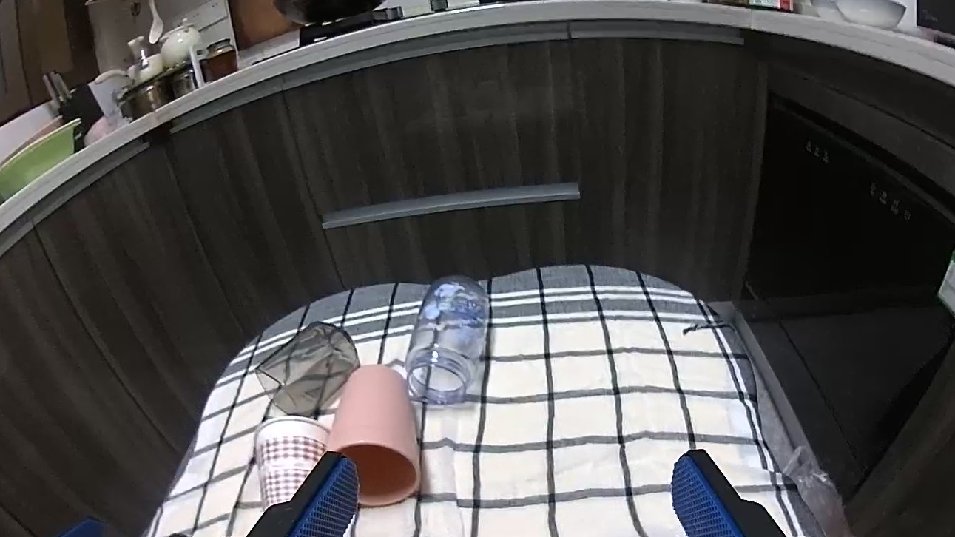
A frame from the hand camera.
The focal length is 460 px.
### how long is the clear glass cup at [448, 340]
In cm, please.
12.7 cm

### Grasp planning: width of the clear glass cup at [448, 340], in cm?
6.7 cm

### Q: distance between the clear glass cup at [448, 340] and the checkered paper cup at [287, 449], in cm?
16.6 cm

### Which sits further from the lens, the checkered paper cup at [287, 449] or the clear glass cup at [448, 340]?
the clear glass cup

